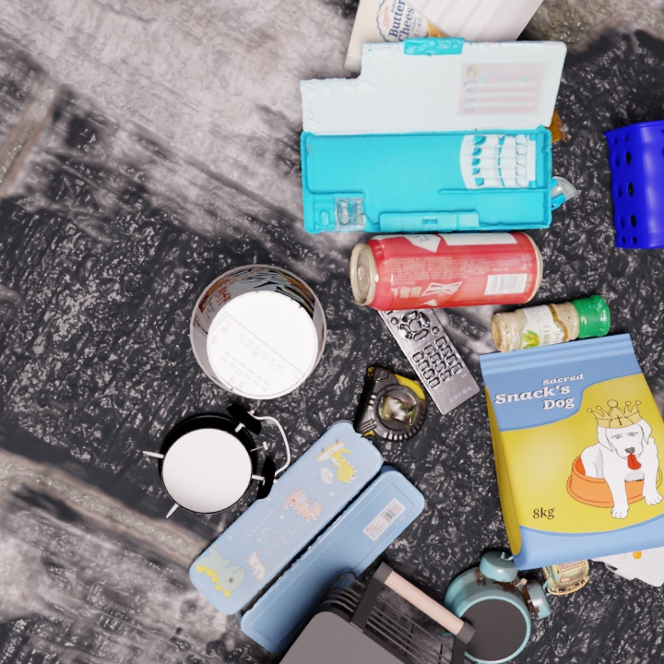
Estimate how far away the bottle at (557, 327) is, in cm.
81.7
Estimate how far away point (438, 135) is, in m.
0.717
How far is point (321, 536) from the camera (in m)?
0.776
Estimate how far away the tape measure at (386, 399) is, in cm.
79.0
